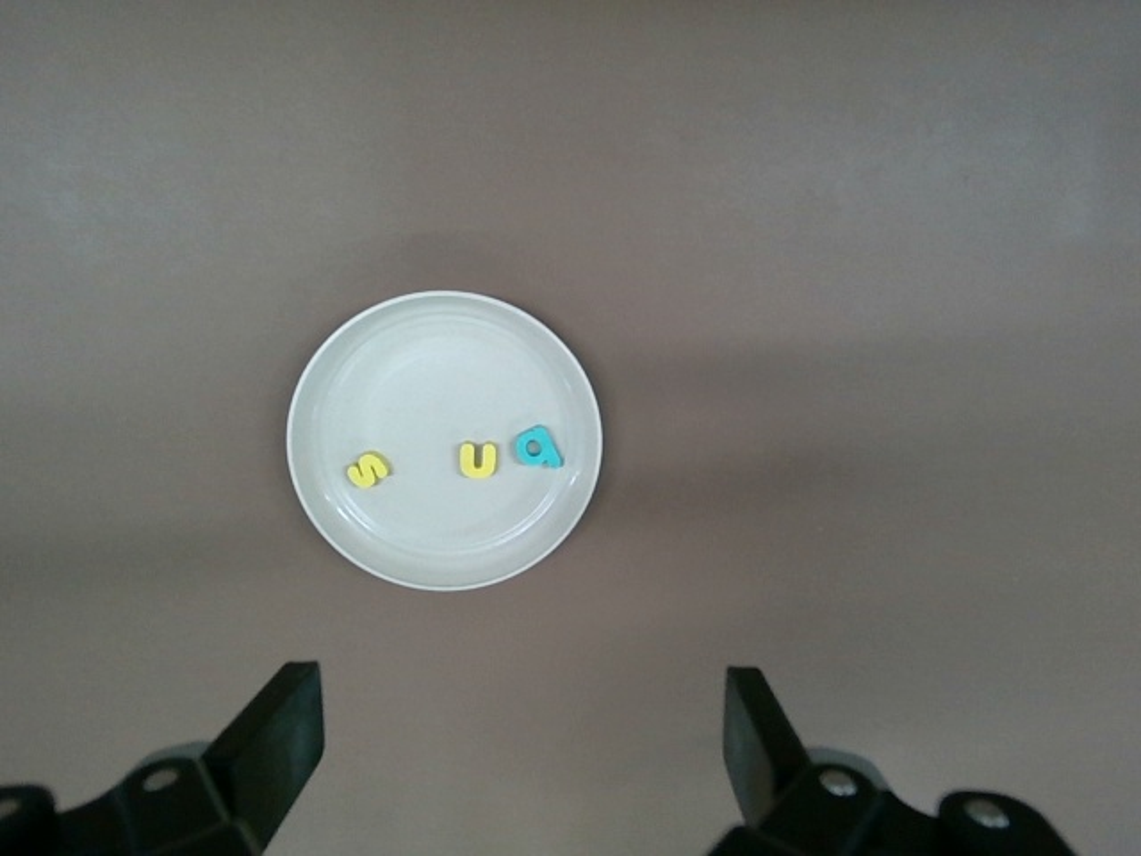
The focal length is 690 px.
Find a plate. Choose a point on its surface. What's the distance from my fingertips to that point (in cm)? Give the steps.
Where the fingertips would meet: at (529, 682), depth: about 16.4 cm
Plate: at (446, 436), depth: about 46.2 cm
Ahead = object depth - fingertip depth = 46.2 - 16.4 = 29.8 cm
Right of the fingertips: about -7.5 cm
Down from the fingertips: about -5.6 cm
Straight-line distance = sqrt(ahead^2 + right^2 + down^2) = sqrt(29.8^2 + (-7.5)^2 + (-5.6)^2) = 31.2 cm
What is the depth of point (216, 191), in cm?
41.2
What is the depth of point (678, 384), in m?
0.477
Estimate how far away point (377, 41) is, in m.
0.405
